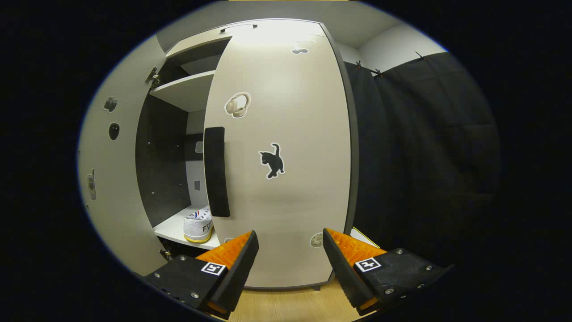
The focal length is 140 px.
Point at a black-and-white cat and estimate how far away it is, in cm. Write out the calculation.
Location: (271, 159)
Edge pixels: (261, 163), (281, 158)
Span in pixels = sqrt((281 - 261)^2 + (163 - 158)^2) = 21 px
Physical span: about 3.4 cm
Distance from the camera = focal length * physical span / span in pixels = 140 * 3.4 / 21 = 22.7 cm
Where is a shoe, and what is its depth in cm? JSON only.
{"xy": [197, 228], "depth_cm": 23.3}
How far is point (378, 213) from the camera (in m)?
0.809
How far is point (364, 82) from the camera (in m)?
0.798
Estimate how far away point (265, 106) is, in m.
0.213
